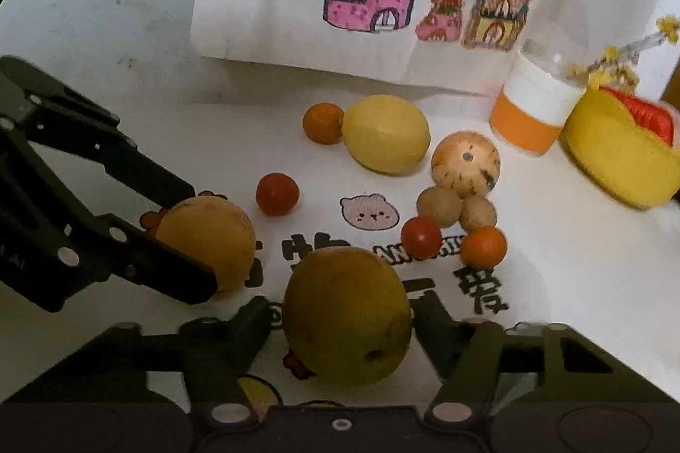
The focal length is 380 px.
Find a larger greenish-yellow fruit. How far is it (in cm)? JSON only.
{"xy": [346, 315], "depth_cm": 11.7}
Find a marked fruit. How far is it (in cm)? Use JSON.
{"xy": [209, 242], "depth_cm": 15.7}
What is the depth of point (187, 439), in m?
0.047
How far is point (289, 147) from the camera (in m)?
0.277
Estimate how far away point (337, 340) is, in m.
0.117
